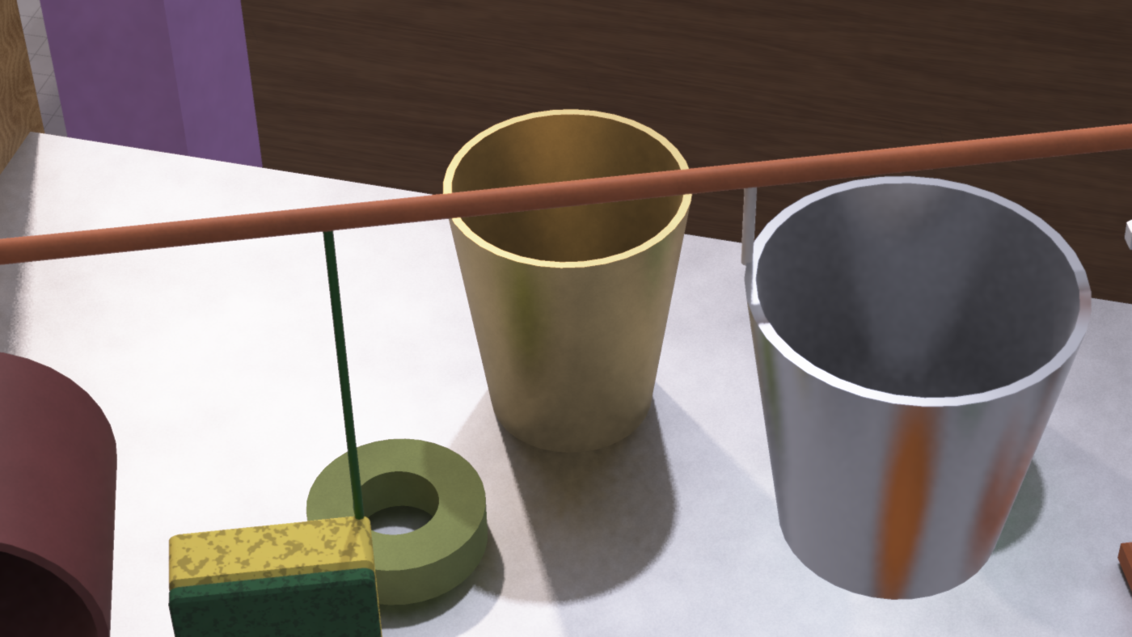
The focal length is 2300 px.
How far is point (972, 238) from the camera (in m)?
0.64
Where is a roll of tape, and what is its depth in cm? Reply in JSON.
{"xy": [420, 487], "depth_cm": 86.7}
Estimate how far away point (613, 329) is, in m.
0.84
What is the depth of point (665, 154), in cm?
86.6
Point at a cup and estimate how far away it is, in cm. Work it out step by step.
Position in the image: (912, 330)
Opposite edges: (803, 563), (963, 184)
Apparent size = √((963 - 803)² + (563 - 184)²) = 411 px
True size ≈ 11.5 cm
Distance = focal length × true size / apparent size = 2300 × 11.5 / 411 = 64.4 cm
